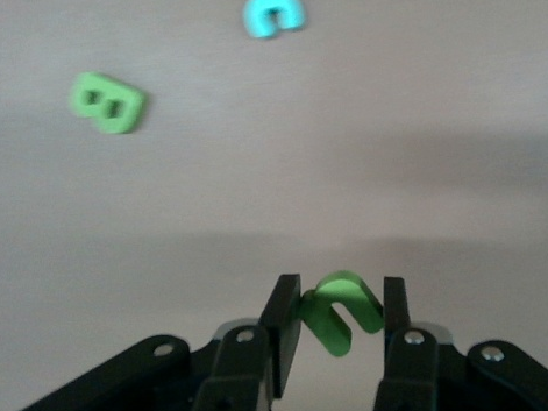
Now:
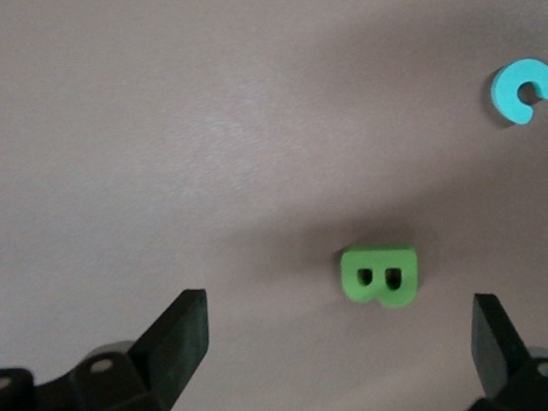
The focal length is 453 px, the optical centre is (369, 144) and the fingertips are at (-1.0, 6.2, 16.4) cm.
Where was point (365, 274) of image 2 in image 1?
[90, 96]
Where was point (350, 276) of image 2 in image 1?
[78, 91]
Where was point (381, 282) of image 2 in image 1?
[100, 107]
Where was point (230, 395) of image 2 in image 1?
out of view
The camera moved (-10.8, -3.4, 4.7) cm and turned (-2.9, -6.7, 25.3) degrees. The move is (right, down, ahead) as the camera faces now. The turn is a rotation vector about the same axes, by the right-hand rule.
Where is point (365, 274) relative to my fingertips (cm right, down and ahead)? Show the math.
Same point in image 1: (90, 96)
Lens distortion: small
With the camera's turn undone = (90, 96) rotated by (2.9, 6.7, -25.3) degrees = (158, 183)
Parallax in x = 158 − 365 = -207 px
Pixels from centre = 158 − 369 = -211 px
Depth = (focal length × move right − pixels from centre × move ahead) ÷ parallax = (453 × (-10.8) − (-211) × 4.7) ÷ (-207) = (-4892.4 − (-991.7)) ÷ (-207) = -3900.7 ÷ (-207) = 18.8 cm
Right of the camera = (x − centre x) × depth ÷ focal length = (365 − 369) × 18.8 ÷ 453 = -0.2 cm
Down from the camera = (y − centre y) × depth ÷ focal length = (274 − 144) × 18.8 ÷ 453 = 5.4 cm
From the fingertips = (right, down, depth) − fingertips = (-0.2, 5.4, 18.8) − (-1.0, 6.2, 16.4) = (0.8, -0.8, 2.4) cm
Would closing now pinch that exact spot? no
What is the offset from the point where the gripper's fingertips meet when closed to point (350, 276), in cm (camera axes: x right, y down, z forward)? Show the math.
Same point in image 1: (78, 91)
Lens distortion: small
With the camera's turn undone = (78, 91) rotated by (2.9, 6.7, -25.3) degrees = (147, 183)
Parallax in x = 147 − 350 = -203 px
Pixels from centre = 147 − 369 = -222 px
Depth = (focal length × move right − pixels from centre × move ahead) ÷ parallax = (453 × (-10.8) − (-222) × 4.7) ÷ (-203) = (-4892.4 − (-1043.4)) ÷ (-203) = -3849 ÷ (-203) = 19.0 cm
Right of the camera = (x − centre x) × depth ÷ focal length = (350 − 369) × 19.0 ÷ 453 = -0.8 cm
Down from the camera = (y − centre y) × depth ÷ focal length = (276 − 144) × 19.0 ÷ 453 = 5.5 cm
From the fingertips = (right, down, depth) − fingertips = (-0.8, 5.5, 19.0) − (-1.0, 6.2, 16.4) = (0.2, -0.7, 2.6) cm
Would closing now pinch that exact spot? no
